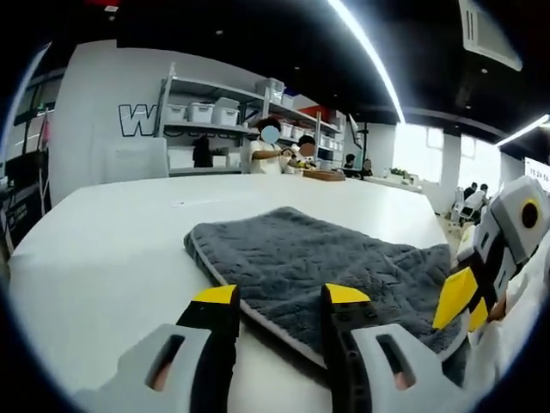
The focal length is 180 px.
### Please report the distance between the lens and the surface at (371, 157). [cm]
about 486.9 cm

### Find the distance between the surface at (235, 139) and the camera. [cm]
about 291.2 cm

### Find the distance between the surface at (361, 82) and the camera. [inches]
about 109.1 in

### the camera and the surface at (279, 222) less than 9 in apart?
no

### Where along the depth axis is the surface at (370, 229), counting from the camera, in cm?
about 38.3 cm

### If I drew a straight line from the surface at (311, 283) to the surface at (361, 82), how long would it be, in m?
about 4.028 m

